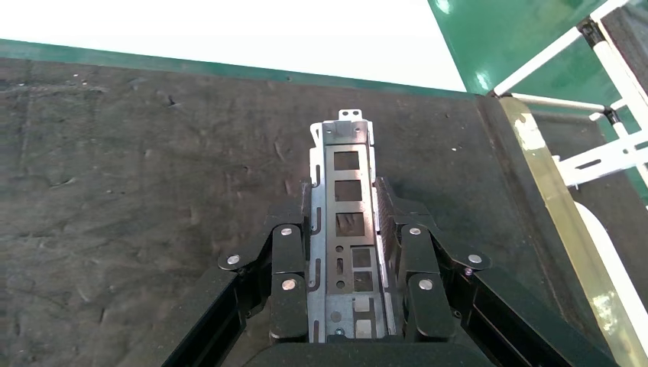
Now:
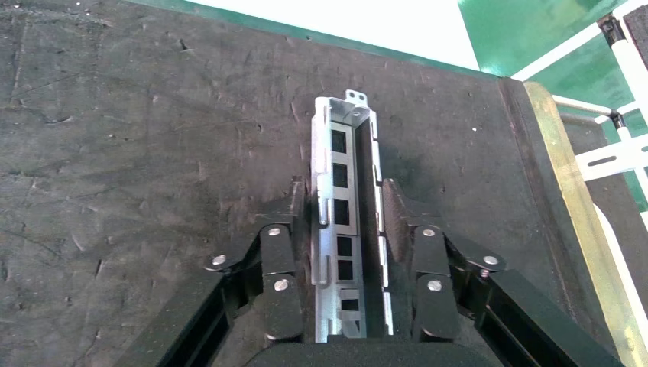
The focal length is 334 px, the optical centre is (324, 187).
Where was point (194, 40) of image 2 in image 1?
[181, 95]
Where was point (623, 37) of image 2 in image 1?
[603, 38]
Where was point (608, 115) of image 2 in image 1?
[602, 112]
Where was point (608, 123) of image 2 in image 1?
[603, 119]
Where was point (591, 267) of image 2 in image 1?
[581, 273]
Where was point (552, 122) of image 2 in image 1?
[530, 135]
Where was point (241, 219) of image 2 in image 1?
hidden
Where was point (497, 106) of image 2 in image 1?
[476, 124]
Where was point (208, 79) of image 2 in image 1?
[195, 129]
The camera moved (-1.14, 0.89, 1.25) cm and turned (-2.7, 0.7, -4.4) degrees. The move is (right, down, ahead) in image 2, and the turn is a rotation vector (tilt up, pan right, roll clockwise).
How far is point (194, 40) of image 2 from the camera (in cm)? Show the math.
Match in image 1: (181, 95)
Lens distortion: small
Corrected for the turn = (181, 95) rotated by (2.7, -0.7, 4.4) degrees = (182, 66)
Parallax in y = 66 - 40 = 26 px
Pixels from centre = 66 - 187 = -121 px
Depth = (focal length * move down - pixels from centre * move ahead) / parallax = (334 * 0.89 - (-121) * 1.25) / 26 = (297.26 - (-151.25)) / 26 = 448.51 / 26 = 17.3 cm
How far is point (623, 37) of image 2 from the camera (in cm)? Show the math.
Match in image 1: (603, 38)
Lens distortion: small
Corrected for the turn = (603, 38) rotated by (2.7, -0.7, 4.4) degrees = (613, 43)
Parallax in x = 613 - 623 = -10 px
Pixels from centre = 613 - 324 = 289 px
Depth = (focal length * move right - pixels from centre * move ahead) / parallax = (334 * (-1.14) - 289 * 1.25) / (-10) = (-380.76 - 361.25) / (-10) = -742.01 / (-10) = 74.2 cm
